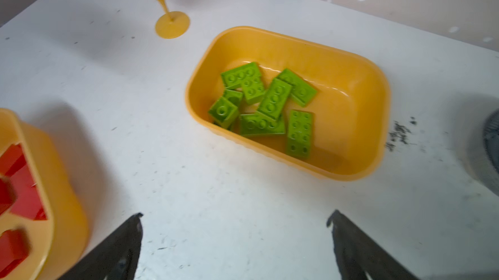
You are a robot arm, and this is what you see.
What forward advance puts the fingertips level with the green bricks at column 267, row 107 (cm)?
19.0cm

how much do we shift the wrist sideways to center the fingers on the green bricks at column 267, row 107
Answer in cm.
4.6cm to the right

